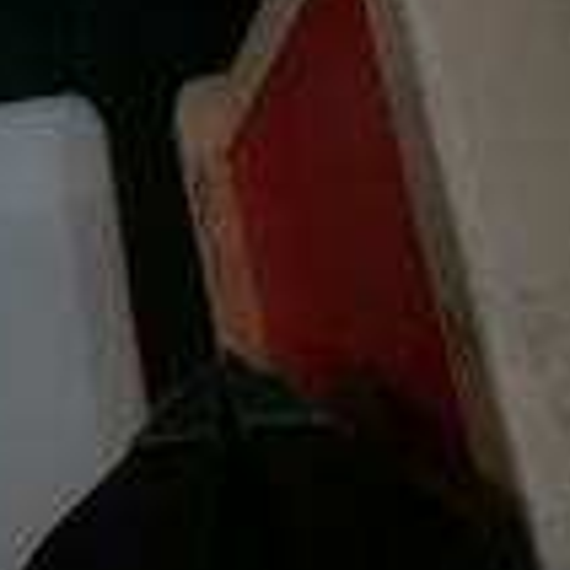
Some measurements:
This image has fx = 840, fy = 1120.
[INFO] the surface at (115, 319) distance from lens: 21 cm
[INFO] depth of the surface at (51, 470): 19 cm
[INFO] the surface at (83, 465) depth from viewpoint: 20 cm
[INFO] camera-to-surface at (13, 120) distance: 21 cm
